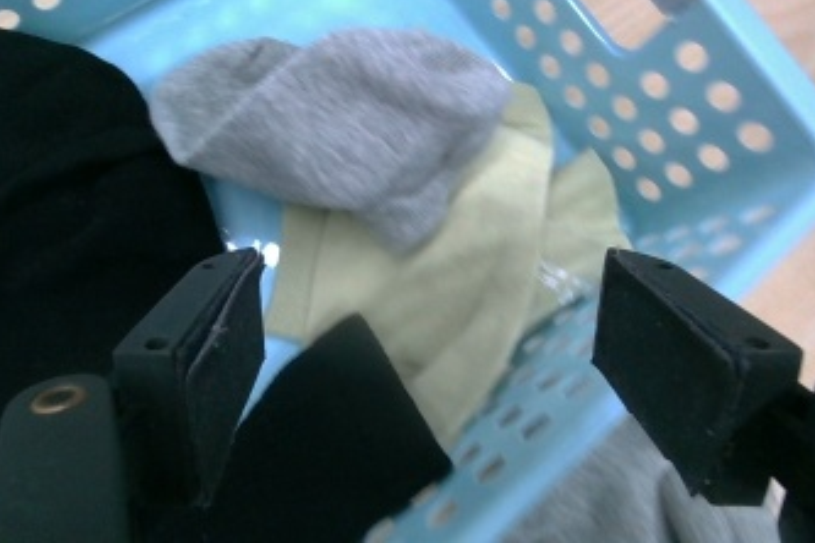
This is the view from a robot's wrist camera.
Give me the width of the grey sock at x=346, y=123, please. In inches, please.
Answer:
2.0 in.
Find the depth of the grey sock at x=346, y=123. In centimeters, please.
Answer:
14.3 cm.
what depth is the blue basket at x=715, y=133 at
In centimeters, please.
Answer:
16.5 cm.
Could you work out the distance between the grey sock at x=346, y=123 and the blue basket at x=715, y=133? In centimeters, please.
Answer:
11.6 cm.
